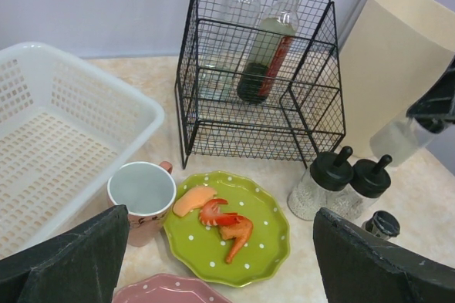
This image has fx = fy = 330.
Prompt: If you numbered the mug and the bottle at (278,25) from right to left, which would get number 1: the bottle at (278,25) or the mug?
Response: The bottle.

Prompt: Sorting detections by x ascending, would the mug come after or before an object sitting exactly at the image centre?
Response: Before.

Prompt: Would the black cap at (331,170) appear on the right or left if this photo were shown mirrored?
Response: Left.

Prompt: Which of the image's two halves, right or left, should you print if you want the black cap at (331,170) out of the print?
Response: Left.

